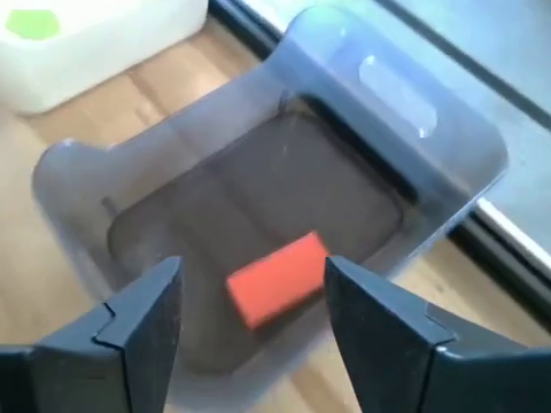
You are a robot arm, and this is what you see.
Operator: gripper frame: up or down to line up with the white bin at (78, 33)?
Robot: In the gripper's own frame, the vertical direction toward the white bin at (78, 33) is up.
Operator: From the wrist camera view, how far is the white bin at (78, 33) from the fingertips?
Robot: From the fingertips, the distance to the white bin comes to 21.4 centimetres.
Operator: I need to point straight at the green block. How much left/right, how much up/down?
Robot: To line the gripper up with the green block, it should move 15.3 centimetres to the left and 8.7 centimetres up.
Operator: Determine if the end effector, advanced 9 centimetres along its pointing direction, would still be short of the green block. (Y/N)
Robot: Y
